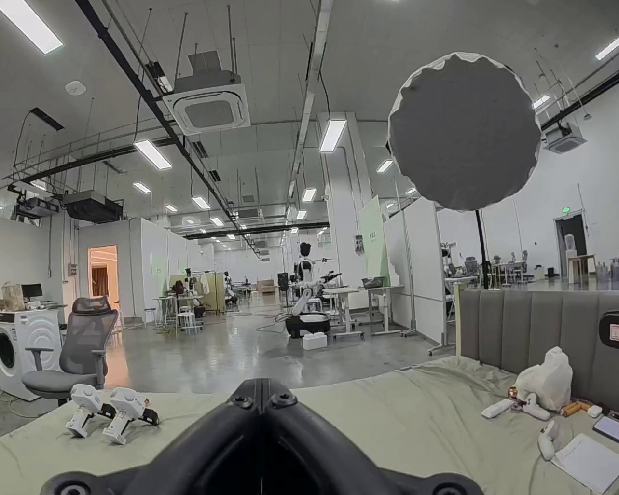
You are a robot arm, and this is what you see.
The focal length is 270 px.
delta depth the point at (406, 289) vs the point at (305, 358) in metres? Answer in JSON.
Answer:
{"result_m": 0.70}
Quick check: how far is the point at (406, 289) from the point at (52, 343) in metres? Answer in JSON.
Answer:
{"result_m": 4.41}
depth from camera for the point at (340, 259)
Report lengths in metres. Answer in JSON.
Answer:
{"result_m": 6.15}
The point at (243, 348) or the point at (339, 225): which one is nearer the camera? Answer in JSON.
Answer:
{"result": "point at (243, 348)"}
Give the depth of the point at (185, 226) relative to the camera. Report lengths in metres. Answer in JSON.
Answer:
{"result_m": 7.35}
Give the depth of the point at (52, 343) relative to the camera. Report lengths in metres. Answer in JSON.
Answer:
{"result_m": 1.65}
The point at (339, 225) and the point at (185, 226): distance in metres? Answer in JSON.
Answer:
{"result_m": 4.40}
Report the point-to-point distance between the point at (243, 348) and the point at (305, 358). Report lengths in metres. Answer in JSON.
Answer:
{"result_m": 1.15}
